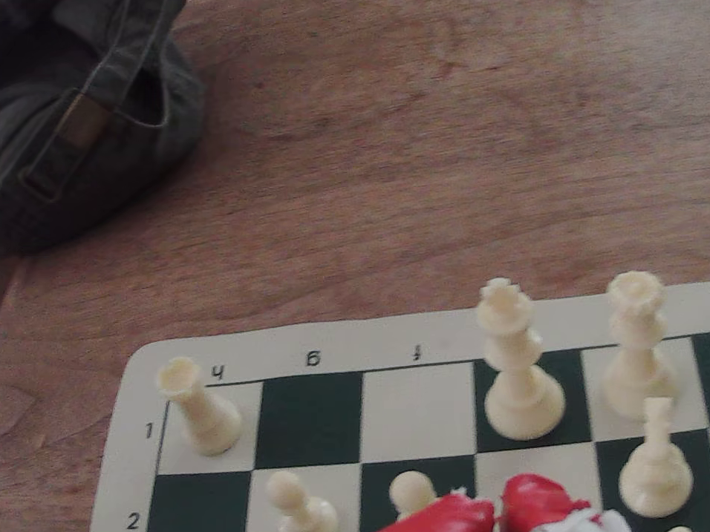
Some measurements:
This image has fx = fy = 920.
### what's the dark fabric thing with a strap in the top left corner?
a cap

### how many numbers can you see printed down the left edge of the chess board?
there are two numbers visible there.

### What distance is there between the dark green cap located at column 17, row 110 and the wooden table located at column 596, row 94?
Roughly 264 mm

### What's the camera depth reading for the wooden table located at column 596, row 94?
Roughly 386 mm

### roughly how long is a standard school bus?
a full-size school bus is usually around 11 to 12 meters long.

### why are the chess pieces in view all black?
they're not, they're cream white

